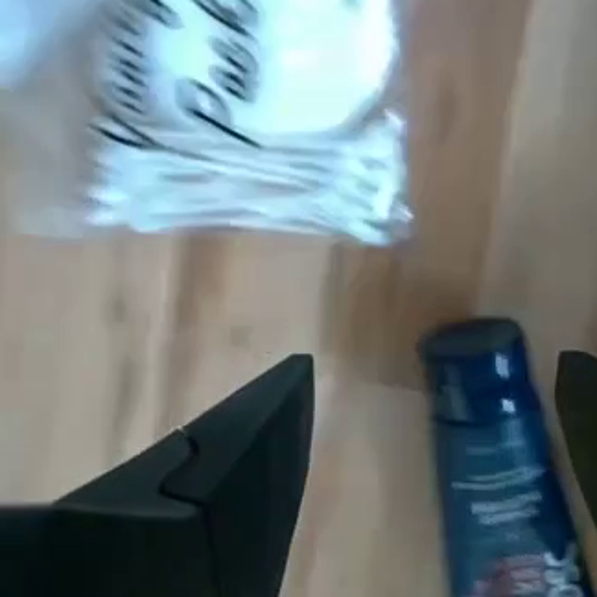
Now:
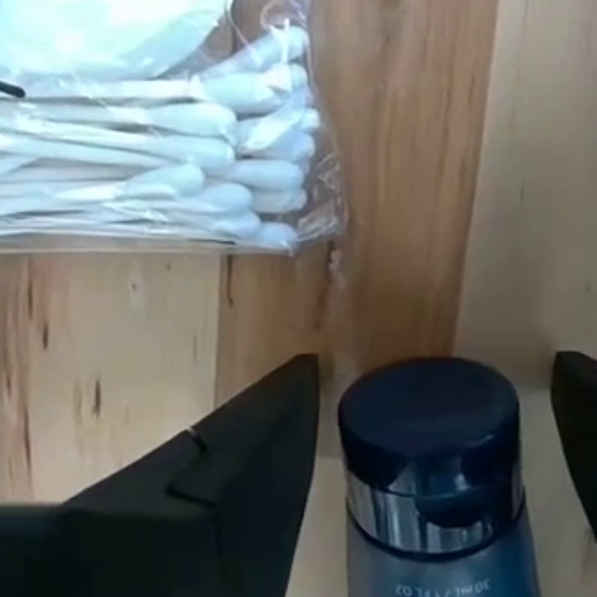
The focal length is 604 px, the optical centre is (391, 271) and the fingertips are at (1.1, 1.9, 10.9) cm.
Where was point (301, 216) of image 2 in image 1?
[388, 225]
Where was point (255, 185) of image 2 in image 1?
[366, 205]
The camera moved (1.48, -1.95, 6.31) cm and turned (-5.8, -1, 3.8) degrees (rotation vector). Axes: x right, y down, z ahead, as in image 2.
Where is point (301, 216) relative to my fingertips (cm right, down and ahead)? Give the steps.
In image 1: (388, 225)
Lens distortion: small
Without the rotation = (388, 225) rotated by (5.8, 1, -3.8) degrees = (393, 163)
Disparity in x = 393 - 301 = 92 px
Pixels from centre = 393 - 391 = 2 px
Depth = (focal length * move right - pixels from centre * move ahead) / disparity = (604 * 1.48 - 2 * 6.31) / 92 = (893.92 - 12.62) / 92 = 881.3 / 92 = 9.6 cm
Right of the camera = (x - centre x) * depth / focal length = (301 - 391) * 9.6 / 604 = -1.4 cm
Down from the camera = (y - centre y) * depth / focal length = (216 - 271) * 9.6 / 604 = -0.9 cm
Offset = (right, down, depth) - fingertips = (-1.4, -0.9, 9.6) - (1.1, 1.9, 10.9) = (-2.5, -2.8, -1.3) cm
Would closing now pinch that exact spot? no
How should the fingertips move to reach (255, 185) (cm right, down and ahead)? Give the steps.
In image 1: (366, 205)
Lens distortion: small
Without the rotation = (366, 205) rotated by (5.8, 1, -3.8) degrees = (370, 144)
Disparity in x = 370 - 255 = 115 px
Pixels from centre = 370 - 391 = -21 px
Depth = (focal length * move right - pixels from centre * move ahead) / disparity = (604 * 1.48 - (-21) * 6.31) / 115 = (893.92 - (-132.51)) / 115 = 1026.43 / 115 = 8.9 cm
Right of the camera = (x - centre x) * depth / focal length = (255 - 391) * 8.9 / 604 = -2.0 cm
Down from the camera = (y - centre y) * depth / focal length = (185 - 271) * 8.9 / 604 = -1.3 cm
Offset = (right, down, depth) - fingertips = (-2.0, -1.3, 8.9) - (1.1, 1.9, 10.9) = (-3.1, -3.2, -2.0) cm
Would closing now pinch that exact spot? no
